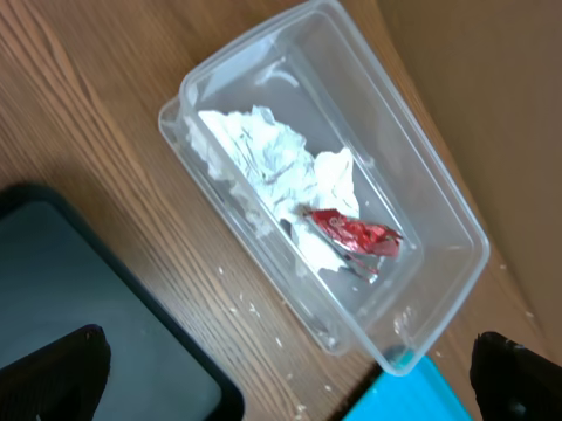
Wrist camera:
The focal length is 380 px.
Operator: Depth reading at the red foil wrapper?
Robot: 0.412 m
Operator: Measure the width of the red foil wrapper from the image.
Robot: 0.036 m
